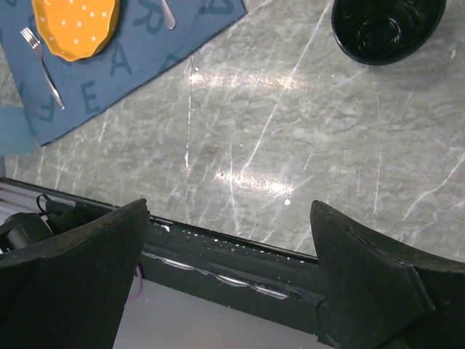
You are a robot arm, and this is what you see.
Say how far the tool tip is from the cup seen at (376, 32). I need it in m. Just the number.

0.297

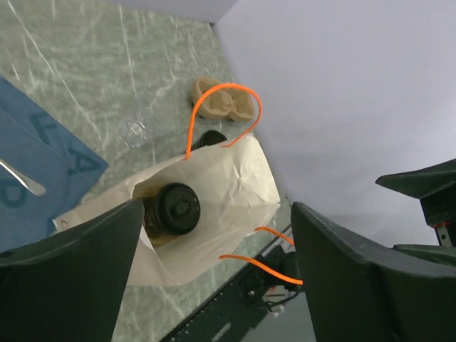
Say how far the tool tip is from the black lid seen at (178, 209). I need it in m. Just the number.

0.324

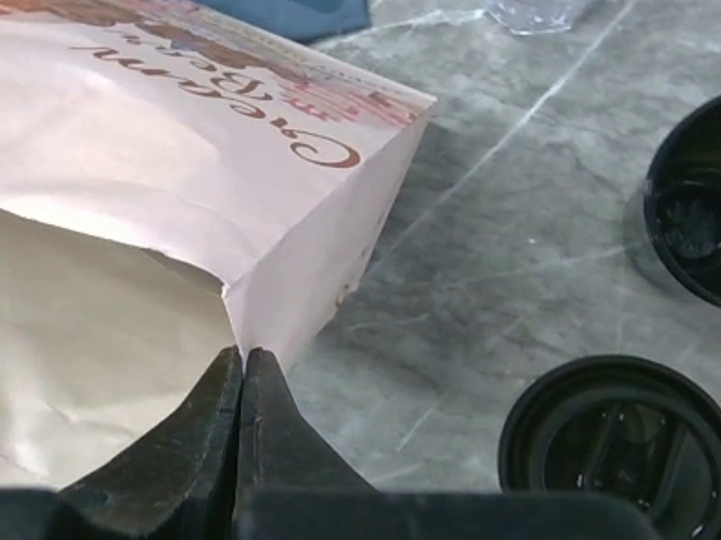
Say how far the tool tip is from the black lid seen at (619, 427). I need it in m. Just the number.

0.185

